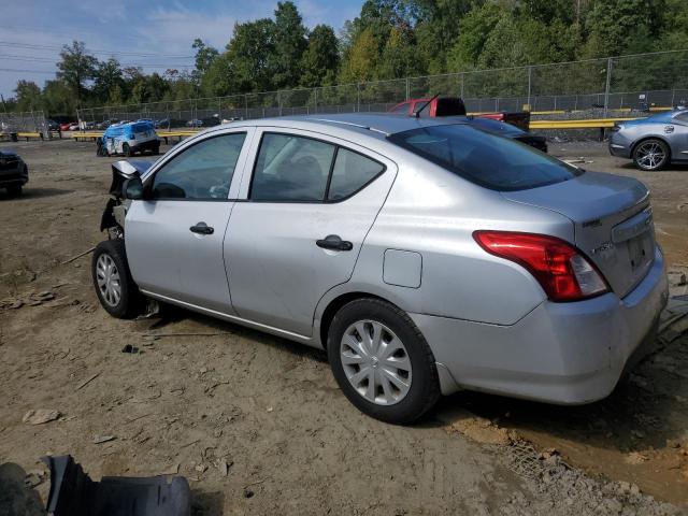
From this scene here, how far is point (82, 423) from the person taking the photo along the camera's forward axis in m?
3.41

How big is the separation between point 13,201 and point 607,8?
66247 mm

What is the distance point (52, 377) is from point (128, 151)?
22.8m

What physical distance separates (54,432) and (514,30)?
64.5 metres

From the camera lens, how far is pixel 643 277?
301cm

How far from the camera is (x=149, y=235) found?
4.28 metres

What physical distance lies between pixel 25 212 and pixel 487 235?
10.9 meters

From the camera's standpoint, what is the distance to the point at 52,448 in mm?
3145

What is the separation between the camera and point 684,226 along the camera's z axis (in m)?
7.59

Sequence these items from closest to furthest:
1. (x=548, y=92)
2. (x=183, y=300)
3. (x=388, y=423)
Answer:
(x=388, y=423) → (x=183, y=300) → (x=548, y=92)

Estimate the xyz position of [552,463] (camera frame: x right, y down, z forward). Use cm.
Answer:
(101, 100, 281)

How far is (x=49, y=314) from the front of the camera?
536cm

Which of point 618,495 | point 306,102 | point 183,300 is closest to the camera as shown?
point 618,495

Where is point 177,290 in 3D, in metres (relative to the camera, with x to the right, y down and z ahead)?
(-1.20, 0.24, 4.21)

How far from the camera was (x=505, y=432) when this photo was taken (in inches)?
122

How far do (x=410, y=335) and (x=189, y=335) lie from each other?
7.62ft

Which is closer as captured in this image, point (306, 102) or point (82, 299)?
point (82, 299)

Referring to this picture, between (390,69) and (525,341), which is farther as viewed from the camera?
(390,69)

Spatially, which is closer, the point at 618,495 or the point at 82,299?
the point at 618,495

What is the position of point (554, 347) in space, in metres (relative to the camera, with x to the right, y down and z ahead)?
(0.92, 0.39, 2.56)

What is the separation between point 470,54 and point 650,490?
75734 mm

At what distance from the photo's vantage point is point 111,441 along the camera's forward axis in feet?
10.5

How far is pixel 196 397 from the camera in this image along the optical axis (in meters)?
3.65
